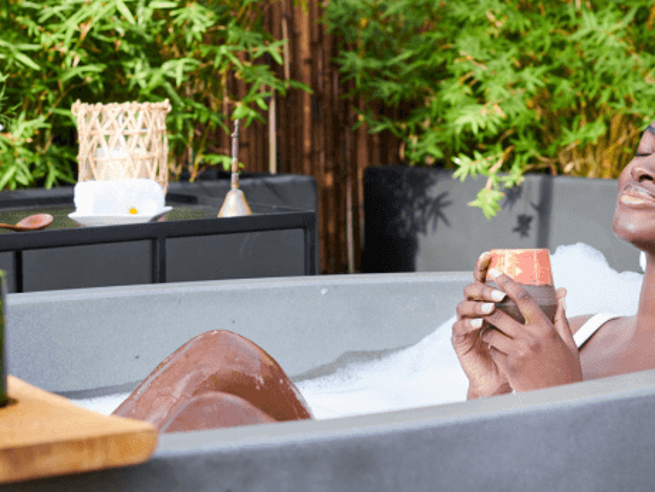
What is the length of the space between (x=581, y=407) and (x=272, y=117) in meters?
3.27

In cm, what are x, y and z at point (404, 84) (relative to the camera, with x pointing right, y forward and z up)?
(26, 383, 54)

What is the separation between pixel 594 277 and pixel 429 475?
3.31 feet

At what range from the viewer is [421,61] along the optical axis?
3.69 m

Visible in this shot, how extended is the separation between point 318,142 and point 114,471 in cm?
349

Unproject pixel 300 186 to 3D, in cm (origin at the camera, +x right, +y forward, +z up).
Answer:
(-8, 330, 17)

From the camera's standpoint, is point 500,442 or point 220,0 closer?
point 500,442

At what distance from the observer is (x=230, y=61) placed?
11.4ft

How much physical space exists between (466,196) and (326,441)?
2844mm

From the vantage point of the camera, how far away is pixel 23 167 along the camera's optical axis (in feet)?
9.73

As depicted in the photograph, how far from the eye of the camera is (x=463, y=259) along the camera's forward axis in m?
3.58

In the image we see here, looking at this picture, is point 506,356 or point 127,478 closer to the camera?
point 127,478

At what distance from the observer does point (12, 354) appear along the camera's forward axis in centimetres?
139

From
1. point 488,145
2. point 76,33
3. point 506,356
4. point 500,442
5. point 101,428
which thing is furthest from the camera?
point 488,145

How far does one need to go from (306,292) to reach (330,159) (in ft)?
8.82

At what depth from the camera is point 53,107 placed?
303 centimetres

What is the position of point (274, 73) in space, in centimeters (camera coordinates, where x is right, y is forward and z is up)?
(-19, 405, 61)

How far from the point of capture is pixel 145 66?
315 centimetres

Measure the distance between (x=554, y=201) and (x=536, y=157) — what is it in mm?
349

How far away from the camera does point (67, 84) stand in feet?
10.1

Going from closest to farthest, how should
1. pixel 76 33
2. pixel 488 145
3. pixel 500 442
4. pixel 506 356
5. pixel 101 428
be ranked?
1. pixel 101 428
2. pixel 500 442
3. pixel 506 356
4. pixel 76 33
5. pixel 488 145

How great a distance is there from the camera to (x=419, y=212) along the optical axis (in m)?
3.69

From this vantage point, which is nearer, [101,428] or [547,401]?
[101,428]
